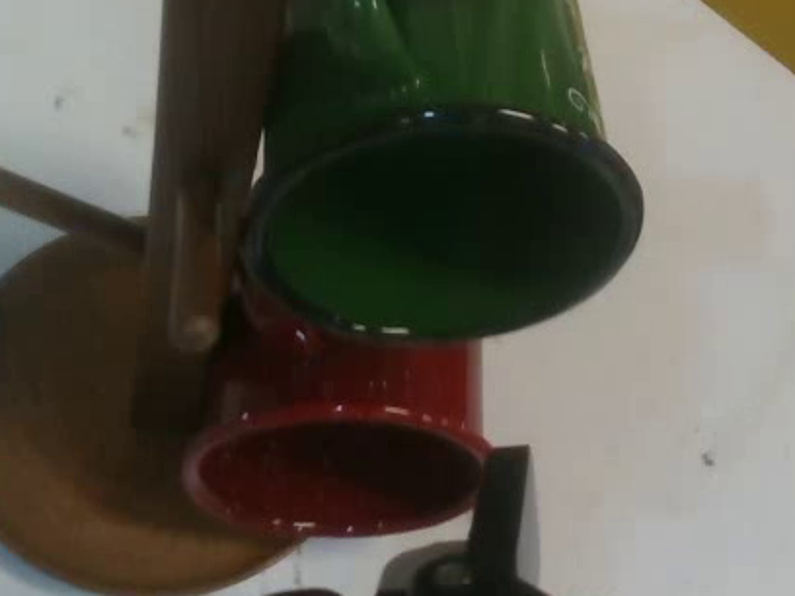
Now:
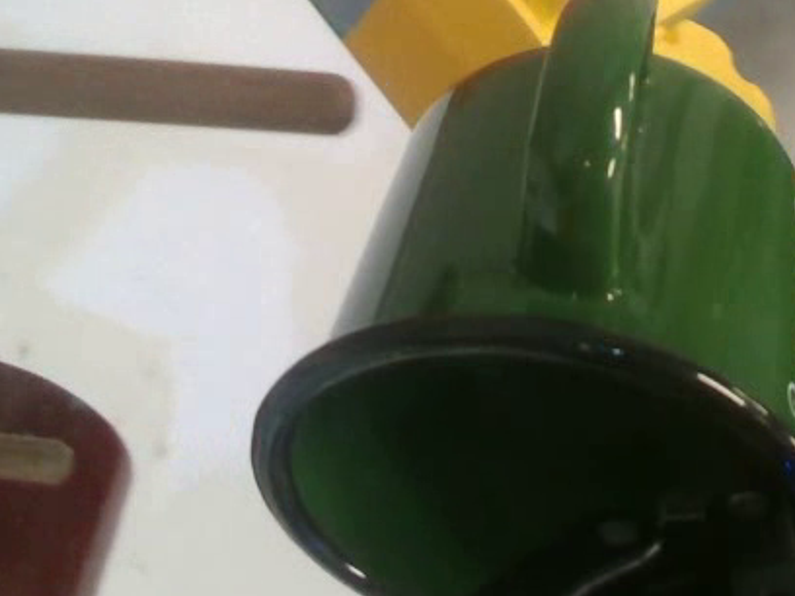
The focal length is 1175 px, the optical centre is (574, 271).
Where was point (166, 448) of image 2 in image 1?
hidden
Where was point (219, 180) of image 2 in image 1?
hidden
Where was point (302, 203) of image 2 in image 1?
hidden
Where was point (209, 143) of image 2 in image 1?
out of view
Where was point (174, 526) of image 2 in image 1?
hidden
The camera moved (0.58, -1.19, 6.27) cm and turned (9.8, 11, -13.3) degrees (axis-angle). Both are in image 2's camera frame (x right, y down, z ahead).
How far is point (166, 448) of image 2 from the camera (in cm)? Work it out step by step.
Match in image 1: hidden, so can't triangulate
Estimated depth ~ 44.8 cm
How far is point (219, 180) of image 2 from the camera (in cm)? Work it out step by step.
Match in image 1: hidden, so can't triangulate
Estimated depth ~ 51.8 cm
